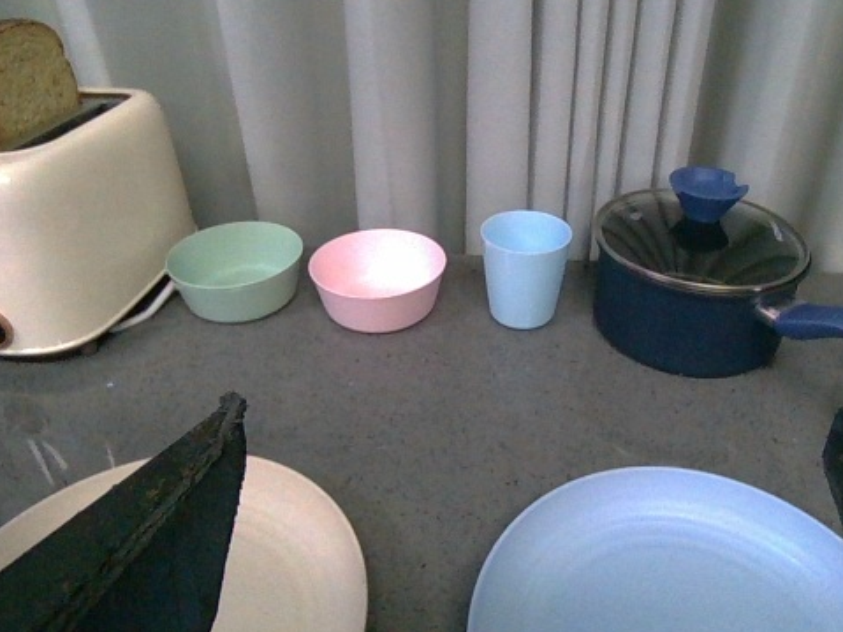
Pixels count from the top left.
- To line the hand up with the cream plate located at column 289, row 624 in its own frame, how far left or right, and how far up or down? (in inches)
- The gripper should go 4.0 inches left and 10.3 inches down.
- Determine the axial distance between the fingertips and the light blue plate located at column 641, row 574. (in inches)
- 6.9 inches in the pointing direction.
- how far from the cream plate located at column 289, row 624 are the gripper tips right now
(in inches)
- It measures 12.4 inches.
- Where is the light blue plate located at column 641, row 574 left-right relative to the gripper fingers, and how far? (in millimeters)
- My estimate is 85 millimeters right.
